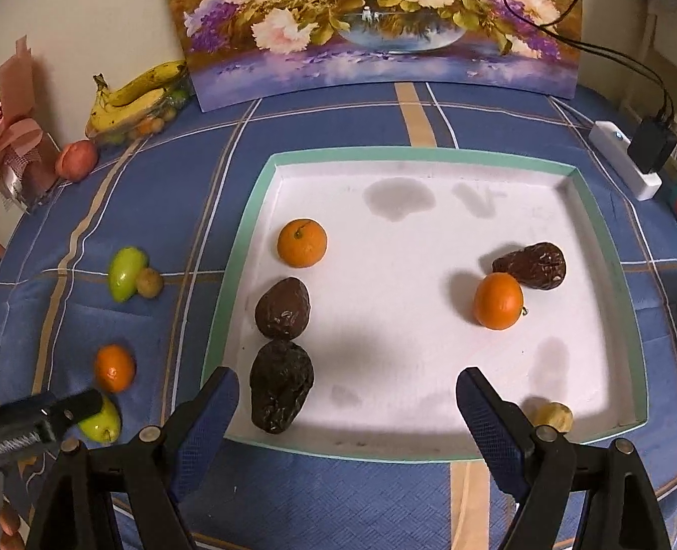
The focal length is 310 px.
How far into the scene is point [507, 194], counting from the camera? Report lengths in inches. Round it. 9
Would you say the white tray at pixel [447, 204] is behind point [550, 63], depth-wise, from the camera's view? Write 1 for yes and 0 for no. 0
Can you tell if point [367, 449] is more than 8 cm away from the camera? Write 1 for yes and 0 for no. 1
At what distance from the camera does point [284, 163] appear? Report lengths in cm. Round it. 26
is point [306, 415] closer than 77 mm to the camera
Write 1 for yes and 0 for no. 0
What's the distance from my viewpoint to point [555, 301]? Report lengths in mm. 183
